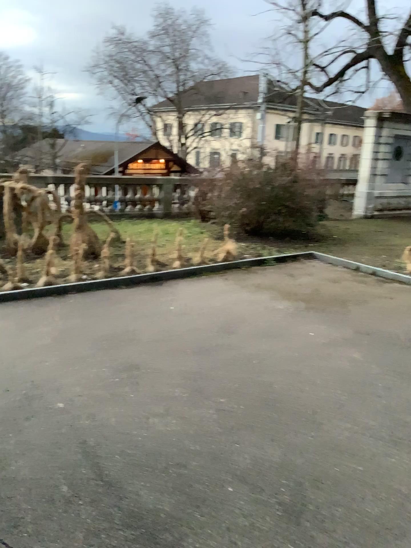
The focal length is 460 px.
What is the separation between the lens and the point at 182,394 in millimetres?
2973

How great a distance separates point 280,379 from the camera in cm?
322

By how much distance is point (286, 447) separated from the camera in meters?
2.47

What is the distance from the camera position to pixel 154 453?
2373 mm

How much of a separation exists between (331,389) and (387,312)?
6.19 feet

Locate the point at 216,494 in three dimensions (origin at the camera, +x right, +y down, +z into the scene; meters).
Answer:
(0.05, 1.05, 2.11)

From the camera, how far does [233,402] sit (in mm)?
2898

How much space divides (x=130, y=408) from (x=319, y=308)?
259cm

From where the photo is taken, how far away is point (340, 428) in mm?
2666

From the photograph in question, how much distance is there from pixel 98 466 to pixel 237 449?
0.73 m

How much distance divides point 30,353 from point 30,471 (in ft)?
4.57

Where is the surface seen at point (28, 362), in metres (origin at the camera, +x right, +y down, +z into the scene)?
(-1.29, 0.69, 3.33)

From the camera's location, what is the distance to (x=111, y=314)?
4.35 meters

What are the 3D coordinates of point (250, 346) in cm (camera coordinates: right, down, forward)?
(38, 65, 375)

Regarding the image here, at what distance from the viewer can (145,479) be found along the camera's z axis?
2.19m

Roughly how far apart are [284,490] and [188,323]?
2.19m

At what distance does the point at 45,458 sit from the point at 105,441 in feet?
1.03

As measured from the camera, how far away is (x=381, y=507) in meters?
2.08
